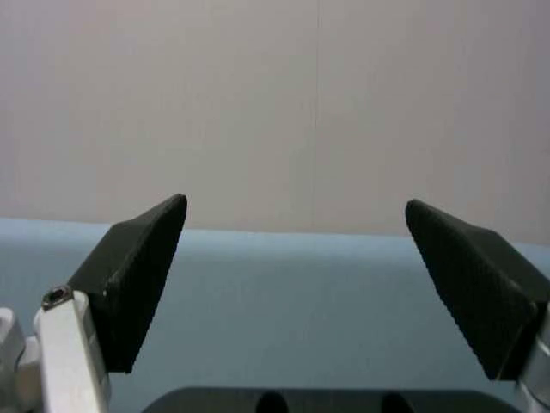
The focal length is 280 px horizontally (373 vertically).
Relative to the camera, the spot at pixel x=477, y=186 sits at a depth of 75.1 centimeters.
Relative to the camera, the spot at pixel x=450, y=64 sits at a depth of 73.5 centimeters.
Relative to the camera, the spot at pixel x=39, y=187 sits at a depth of 84.3 centimeters.
Relative to the camera, the spot at pixel x=194, y=239 sits at a depth of 73.0 centimeters.
Relative to the camera, the spot at pixel x=180, y=160 sits at a depth of 81.2 centimeters.
Relative to the camera, the spot at pixel x=406, y=132 sits at a depth of 75.9 centimeters.
